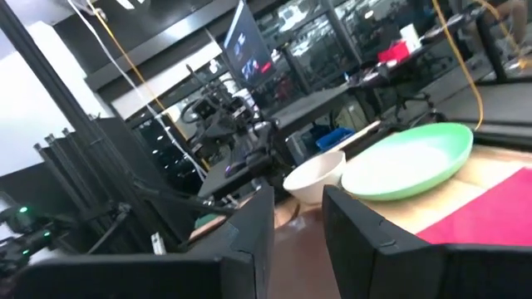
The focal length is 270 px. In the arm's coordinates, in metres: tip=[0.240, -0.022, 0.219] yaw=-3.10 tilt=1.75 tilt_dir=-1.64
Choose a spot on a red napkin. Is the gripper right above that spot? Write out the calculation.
Red napkin: at (492, 221)
Spot straight below the gripper: below the image
Error right in the image ≈ 0.169 m
Error up in the image ≈ 0.200 m
Image right, in the arm's axes = (cos(yaw), sin(yaw)) = (cos(-3.10), sin(-3.10)) = (-0.999, -0.042)
Image up, in the arm's axes = (-sin(yaw), cos(yaw)) = (0.042, -0.999)
Move = error right × image right + error up × image up = 0.169 × (-0.999, -0.042) + 0.200 × (0.042, -0.999) = (-0.160, -0.207) m
Target = tip + move = (0.240, -0.022) + (-0.160, -0.207) = (0.080, -0.229) m
Length of the move = √((-0.160)² + (-0.207)²) = 0.262 m
Lined up (within 0.02 m)? 0.262 ≥ 0.02, so no
